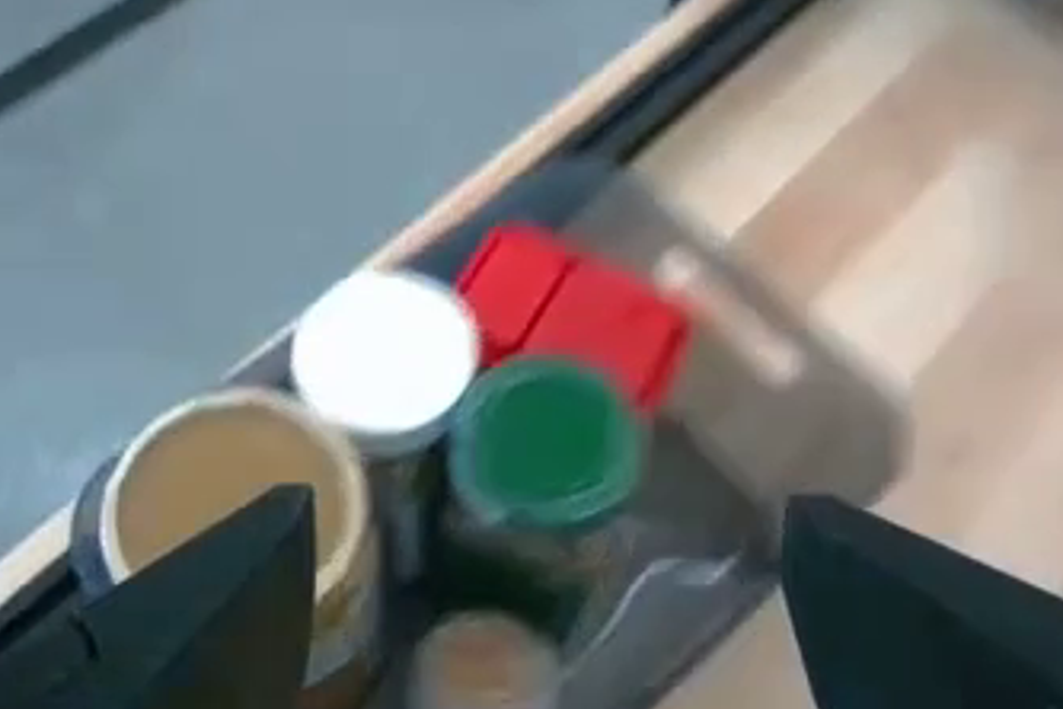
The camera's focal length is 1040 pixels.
### How wide is the green-lidded jar located at (547, 426) from the gripper's point of view?
A: 6 centimeters
B: 3 centimeters
C: 2 centimeters
D: 4 centimeters
D

### What's the distance from my viewpoint to the white-lidded jar located at (381, 352)?
A: 25 centimeters
B: 71 centimeters
C: 42 centimeters
A

